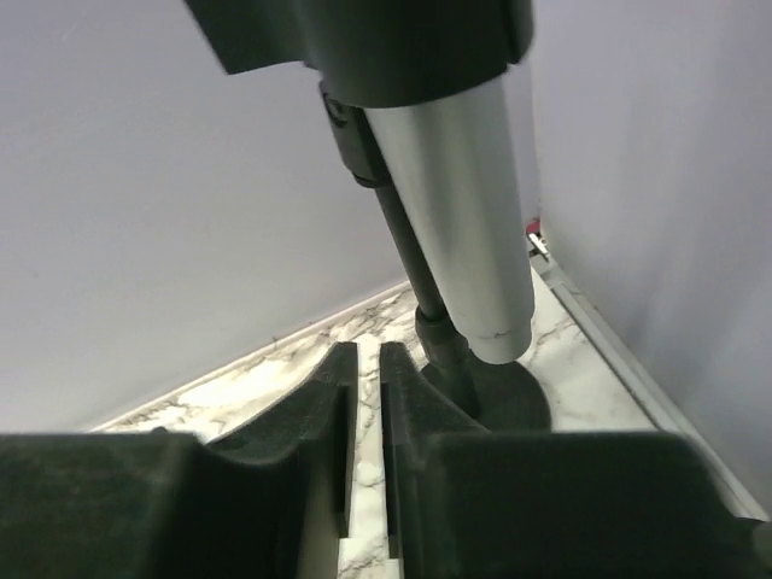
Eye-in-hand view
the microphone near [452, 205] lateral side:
right
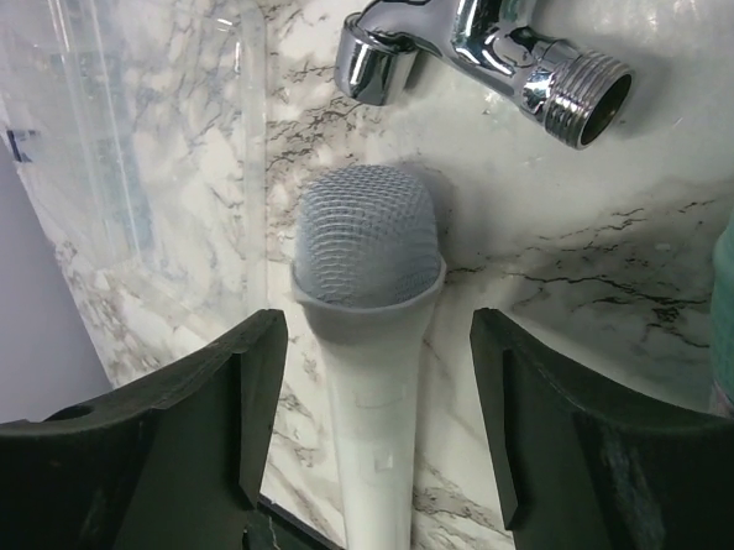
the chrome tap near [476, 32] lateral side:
right
